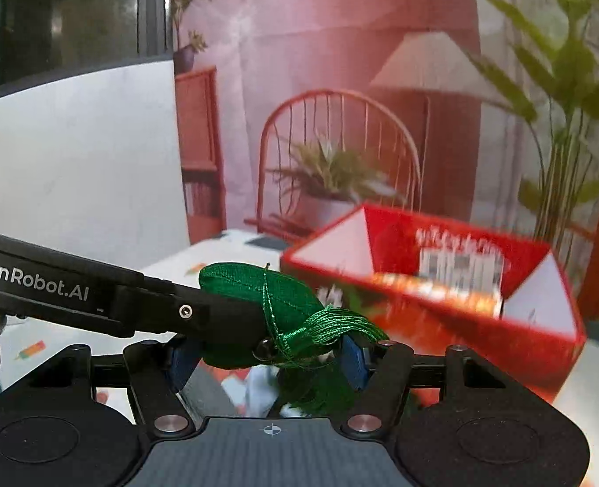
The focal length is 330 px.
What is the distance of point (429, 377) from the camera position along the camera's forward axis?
0.082 meters

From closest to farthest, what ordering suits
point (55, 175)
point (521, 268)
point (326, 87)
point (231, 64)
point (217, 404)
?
point (217, 404) → point (521, 268) → point (326, 87) → point (231, 64) → point (55, 175)

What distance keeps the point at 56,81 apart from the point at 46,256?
1256 millimetres

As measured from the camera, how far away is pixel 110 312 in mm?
71

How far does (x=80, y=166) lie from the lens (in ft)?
3.170

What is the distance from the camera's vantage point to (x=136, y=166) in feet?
3.612

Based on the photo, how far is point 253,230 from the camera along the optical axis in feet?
3.097

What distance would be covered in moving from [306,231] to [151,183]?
0.683 m

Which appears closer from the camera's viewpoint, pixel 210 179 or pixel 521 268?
pixel 521 268

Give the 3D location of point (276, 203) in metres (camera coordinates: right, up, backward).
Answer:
(-0.060, 0.106, -0.867)

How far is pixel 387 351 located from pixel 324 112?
0.699 metres

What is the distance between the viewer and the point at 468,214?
24.00 inches

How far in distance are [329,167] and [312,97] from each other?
0.556 ft

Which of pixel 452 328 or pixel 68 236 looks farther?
pixel 68 236

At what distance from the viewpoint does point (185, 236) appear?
3.855 ft

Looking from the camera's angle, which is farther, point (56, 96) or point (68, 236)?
point (68, 236)

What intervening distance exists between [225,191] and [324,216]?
331 millimetres

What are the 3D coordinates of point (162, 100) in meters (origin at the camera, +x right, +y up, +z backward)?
(-0.502, 0.538, -1.067)

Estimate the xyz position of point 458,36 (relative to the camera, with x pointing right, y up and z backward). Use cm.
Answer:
(31.6, 39.6, -48.6)

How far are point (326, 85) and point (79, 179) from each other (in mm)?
913

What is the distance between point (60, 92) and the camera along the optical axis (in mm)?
846

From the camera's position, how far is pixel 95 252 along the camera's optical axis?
109.7cm

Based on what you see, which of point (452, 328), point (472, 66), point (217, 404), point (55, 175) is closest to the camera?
point (452, 328)
